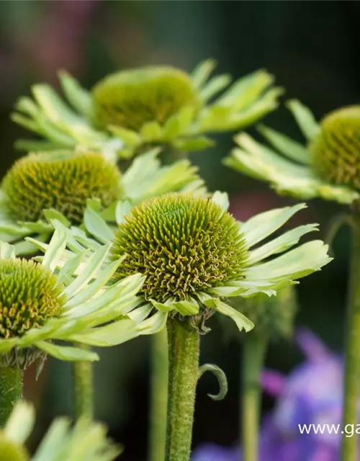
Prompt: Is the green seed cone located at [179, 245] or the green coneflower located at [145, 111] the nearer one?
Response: green seed cone

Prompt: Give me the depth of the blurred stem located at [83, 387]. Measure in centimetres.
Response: 39.3

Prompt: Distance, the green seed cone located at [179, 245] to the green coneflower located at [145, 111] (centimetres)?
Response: 15.2

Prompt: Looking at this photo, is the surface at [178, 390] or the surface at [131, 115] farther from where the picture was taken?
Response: surface at [131, 115]

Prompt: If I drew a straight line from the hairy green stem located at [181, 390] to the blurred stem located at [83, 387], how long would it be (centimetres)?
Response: 5.8

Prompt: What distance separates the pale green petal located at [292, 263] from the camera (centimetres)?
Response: 36.3

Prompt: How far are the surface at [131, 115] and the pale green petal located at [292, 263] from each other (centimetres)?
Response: 15.7

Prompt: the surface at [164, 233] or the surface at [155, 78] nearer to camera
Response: surface at [164, 233]

